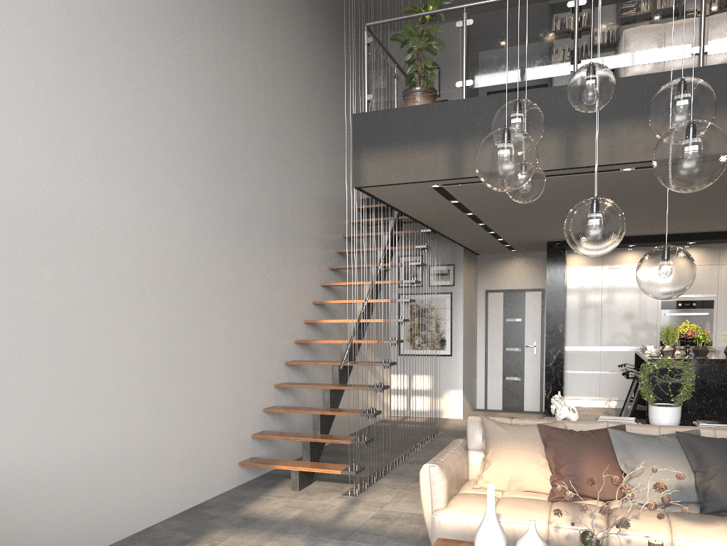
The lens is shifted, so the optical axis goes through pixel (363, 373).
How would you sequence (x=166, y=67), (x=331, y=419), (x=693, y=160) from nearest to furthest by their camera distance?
(x=693, y=160) → (x=166, y=67) → (x=331, y=419)

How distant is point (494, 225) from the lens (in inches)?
288

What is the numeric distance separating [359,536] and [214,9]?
4541mm

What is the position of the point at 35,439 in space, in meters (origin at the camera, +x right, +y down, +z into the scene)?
(-1.96, 0.39, 3.71)

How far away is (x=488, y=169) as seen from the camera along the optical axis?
2329mm

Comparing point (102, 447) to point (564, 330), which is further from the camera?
point (564, 330)

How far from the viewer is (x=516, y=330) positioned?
10490 millimetres

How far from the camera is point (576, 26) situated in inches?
180

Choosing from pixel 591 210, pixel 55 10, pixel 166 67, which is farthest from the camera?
pixel 166 67

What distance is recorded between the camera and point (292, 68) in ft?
21.9

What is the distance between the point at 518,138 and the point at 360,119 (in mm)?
3180

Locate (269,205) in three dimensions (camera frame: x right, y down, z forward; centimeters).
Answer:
(-95, -171, 627)

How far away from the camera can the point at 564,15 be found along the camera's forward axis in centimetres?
461

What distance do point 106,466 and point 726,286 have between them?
8095 mm

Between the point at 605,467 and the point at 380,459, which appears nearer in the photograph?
the point at 605,467

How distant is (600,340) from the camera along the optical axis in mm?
9056

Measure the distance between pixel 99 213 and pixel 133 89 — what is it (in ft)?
3.29

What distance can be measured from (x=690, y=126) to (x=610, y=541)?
229 centimetres

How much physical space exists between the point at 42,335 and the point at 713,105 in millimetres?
3618

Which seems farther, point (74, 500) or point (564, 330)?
point (564, 330)

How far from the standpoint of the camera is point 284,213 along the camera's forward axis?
6.57m

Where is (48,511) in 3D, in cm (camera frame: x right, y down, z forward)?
(-193, 84, 381)

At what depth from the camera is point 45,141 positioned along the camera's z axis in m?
3.73
